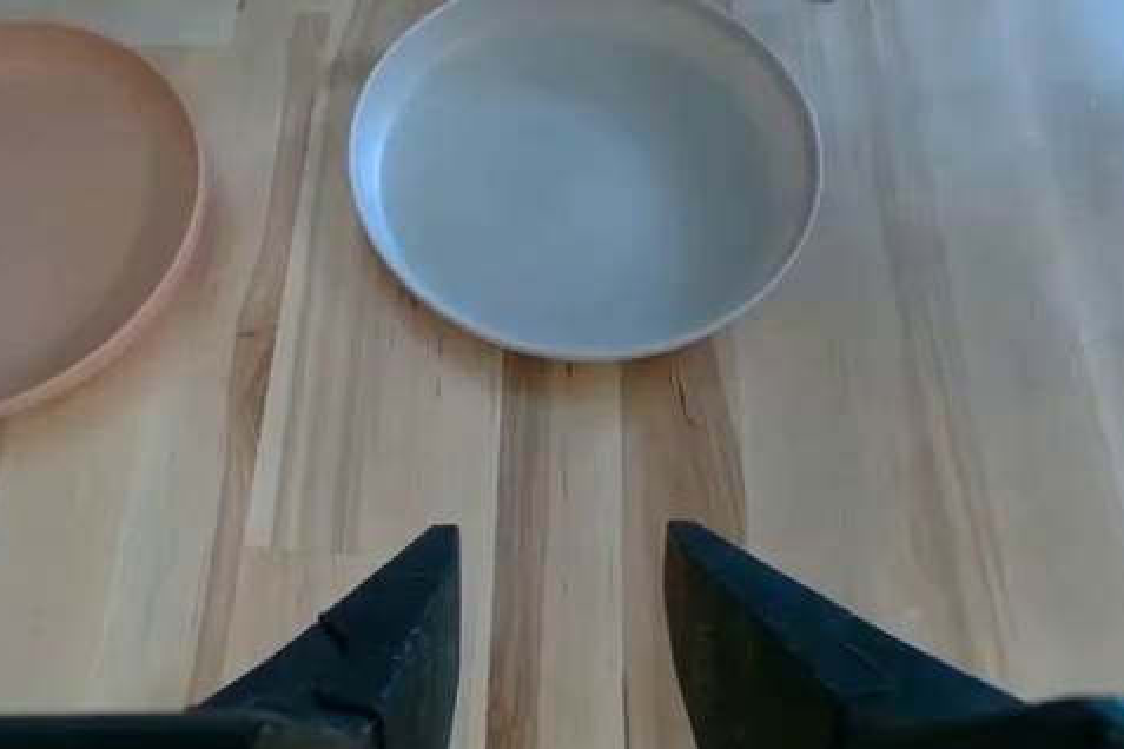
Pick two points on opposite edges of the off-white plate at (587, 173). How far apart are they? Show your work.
Actual size ≈ 18.9 cm
Edge pixels: (349, 180), (821, 180)
Size in pixels = 821 - 349 = 472 px
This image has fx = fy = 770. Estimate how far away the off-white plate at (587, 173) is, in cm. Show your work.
Depth = focal length · actual size / size in pixels = 770 · 18.9 / 472 = 30.8 cm
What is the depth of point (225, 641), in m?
0.26
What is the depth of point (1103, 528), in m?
0.27
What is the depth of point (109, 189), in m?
0.32
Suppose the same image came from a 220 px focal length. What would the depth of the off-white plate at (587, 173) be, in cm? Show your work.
Depth = focal length · actual size / size in pixels = 220 · 18.9 / 472 = 8.8 cm
